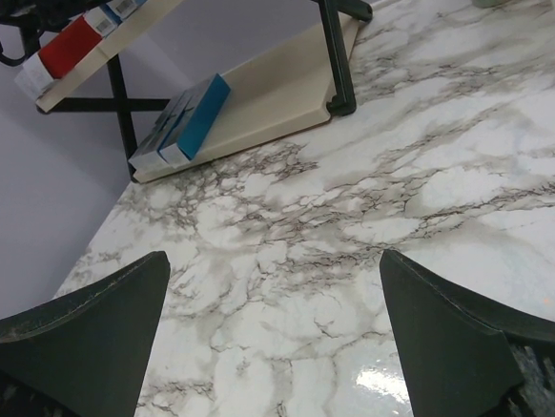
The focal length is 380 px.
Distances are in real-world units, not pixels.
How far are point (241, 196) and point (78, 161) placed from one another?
1.556ft

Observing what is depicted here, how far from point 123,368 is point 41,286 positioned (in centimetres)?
76.9

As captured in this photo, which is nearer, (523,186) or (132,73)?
(523,186)

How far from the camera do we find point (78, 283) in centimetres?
69.3

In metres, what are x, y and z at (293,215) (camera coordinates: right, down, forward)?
(0.018, 0.007, 0.424)

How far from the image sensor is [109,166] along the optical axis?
0.842 metres

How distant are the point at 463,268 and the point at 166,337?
33.2 cm

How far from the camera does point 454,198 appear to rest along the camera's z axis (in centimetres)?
30.6

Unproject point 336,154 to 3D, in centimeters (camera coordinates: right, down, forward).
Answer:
(6.9, -6.4, 44.0)

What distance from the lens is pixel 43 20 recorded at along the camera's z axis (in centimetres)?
36.9

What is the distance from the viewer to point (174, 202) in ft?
2.097

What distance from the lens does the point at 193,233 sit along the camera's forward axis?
54.0 centimetres

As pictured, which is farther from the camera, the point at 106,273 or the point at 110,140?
the point at 110,140

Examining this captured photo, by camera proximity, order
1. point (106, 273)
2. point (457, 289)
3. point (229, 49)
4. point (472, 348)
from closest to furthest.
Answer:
1. point (472, 348)
2. point (457, 289)
3. point (106, 273)
4. point (229, 49)

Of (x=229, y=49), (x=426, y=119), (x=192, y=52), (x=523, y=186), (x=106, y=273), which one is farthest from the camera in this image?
(x=192, y=52)

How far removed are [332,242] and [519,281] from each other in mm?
162

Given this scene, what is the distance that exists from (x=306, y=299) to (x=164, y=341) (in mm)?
196

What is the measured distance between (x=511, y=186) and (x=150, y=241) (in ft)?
1.673

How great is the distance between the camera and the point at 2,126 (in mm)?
709

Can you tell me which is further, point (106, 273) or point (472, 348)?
point (106, 273)

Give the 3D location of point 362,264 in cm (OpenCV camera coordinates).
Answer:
(7.4, 4.9, 32.4)

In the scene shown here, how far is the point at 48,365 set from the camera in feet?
0.250

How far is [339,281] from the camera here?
0.330 metres
